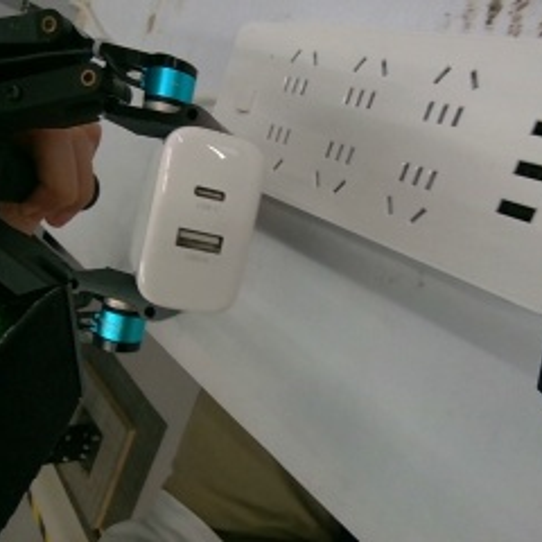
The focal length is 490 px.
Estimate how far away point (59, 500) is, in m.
2.10
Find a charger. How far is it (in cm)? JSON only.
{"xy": [197, 222], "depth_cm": 12.6}
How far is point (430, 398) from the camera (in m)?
0.21
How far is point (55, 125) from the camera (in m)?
0.17
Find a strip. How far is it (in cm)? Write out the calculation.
Location: (457, 145)
Edge pixels: (442, 269), (460, 37)
Apparent size = sqrt((460 - 442)^2 + (269 - 37)^2) = 233 px
Actual size: about 8.9 cm
Distance = focal length * actual size / apparent size = 490 * 8.9 / 233 = 18.7 cm
